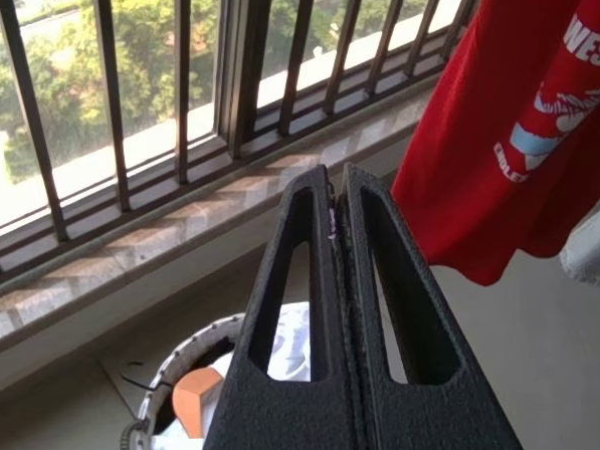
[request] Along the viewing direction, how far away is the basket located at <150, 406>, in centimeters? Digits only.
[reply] 103.5
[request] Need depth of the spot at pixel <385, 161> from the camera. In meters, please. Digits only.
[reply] 1.517
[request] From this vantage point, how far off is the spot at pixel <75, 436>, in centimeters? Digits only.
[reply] 127.8
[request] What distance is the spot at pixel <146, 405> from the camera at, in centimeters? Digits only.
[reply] 102.3
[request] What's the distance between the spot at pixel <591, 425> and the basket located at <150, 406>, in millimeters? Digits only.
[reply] 977
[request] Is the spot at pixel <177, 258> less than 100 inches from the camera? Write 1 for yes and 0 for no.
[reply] 1
